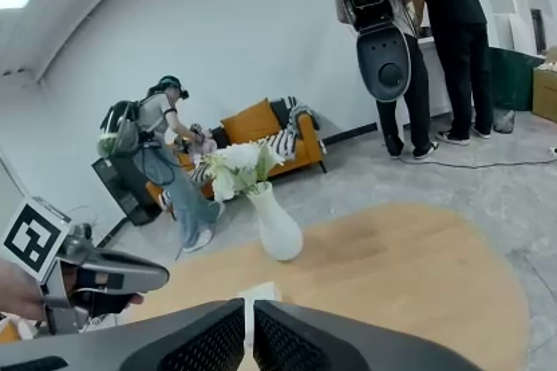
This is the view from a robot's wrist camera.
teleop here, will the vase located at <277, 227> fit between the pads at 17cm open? Yes
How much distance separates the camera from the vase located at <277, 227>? The depth is 44.9cm.
